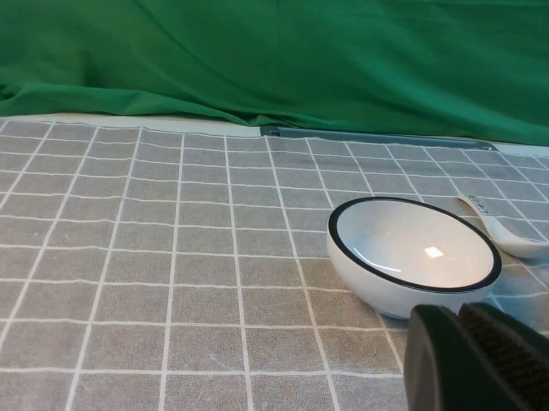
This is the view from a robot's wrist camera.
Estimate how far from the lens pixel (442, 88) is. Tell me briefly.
Somewhere near 66.8 centimetres.
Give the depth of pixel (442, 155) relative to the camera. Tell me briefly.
Depth: 63.3 centimetres.
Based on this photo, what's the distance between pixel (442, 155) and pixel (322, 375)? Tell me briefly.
I'd say 39.9 centimetres.
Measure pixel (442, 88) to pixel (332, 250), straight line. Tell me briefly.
approx 40.6 centimetres
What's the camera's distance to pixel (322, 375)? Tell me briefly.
That's 31.3 centimetres.
